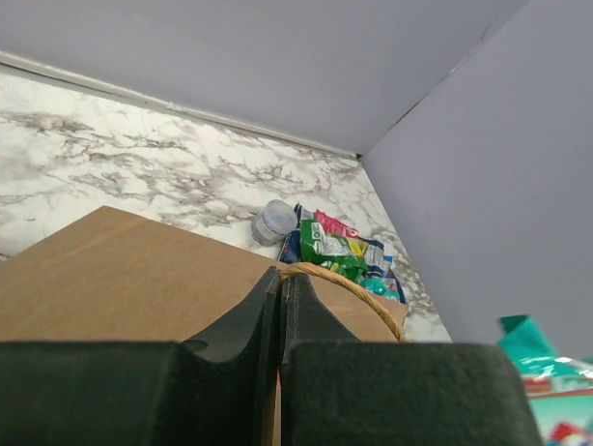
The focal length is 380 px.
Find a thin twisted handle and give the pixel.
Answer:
(348,285)

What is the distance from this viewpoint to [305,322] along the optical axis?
3.47 inches

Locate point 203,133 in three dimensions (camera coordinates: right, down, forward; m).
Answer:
(-0.168, -0.160, 0.687)

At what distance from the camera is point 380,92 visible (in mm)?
866

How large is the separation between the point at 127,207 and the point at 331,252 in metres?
0.310

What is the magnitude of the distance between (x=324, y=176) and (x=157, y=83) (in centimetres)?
39.4

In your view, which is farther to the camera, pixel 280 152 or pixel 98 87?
pixel 280 152

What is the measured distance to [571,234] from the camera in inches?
27.28

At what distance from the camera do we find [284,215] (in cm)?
61.3

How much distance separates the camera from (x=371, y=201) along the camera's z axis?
3.064ft

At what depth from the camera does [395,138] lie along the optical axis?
997mm

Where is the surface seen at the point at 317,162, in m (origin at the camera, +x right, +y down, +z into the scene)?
(0.049, -0.141, 0.879)

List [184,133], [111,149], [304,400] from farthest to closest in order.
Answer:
[184,133] > [111,149] > [304,400]

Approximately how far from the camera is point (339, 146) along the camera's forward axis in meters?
0.994

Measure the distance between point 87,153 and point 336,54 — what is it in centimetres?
47.8

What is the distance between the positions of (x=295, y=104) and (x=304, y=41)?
5.88 inches

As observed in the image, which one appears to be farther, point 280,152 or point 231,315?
point 280,152

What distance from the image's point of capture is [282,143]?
83.2 cm
